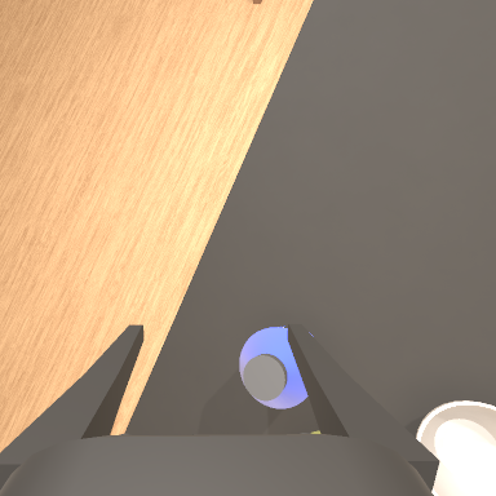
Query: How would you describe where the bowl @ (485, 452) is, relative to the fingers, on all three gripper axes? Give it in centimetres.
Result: Right: 26.3 cm, down: 20.2 cm and forward: 11.0 cm
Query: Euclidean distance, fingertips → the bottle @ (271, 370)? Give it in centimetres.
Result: 10.1 cm
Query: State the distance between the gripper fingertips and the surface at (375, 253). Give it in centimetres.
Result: 30.8 cm
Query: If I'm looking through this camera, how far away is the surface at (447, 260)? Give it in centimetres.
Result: 34.8 cm
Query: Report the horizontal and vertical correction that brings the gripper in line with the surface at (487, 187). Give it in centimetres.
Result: Right: 31.1 cm and up: 4.3 cm
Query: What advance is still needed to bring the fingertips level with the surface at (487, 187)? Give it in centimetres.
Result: 23.2 cm
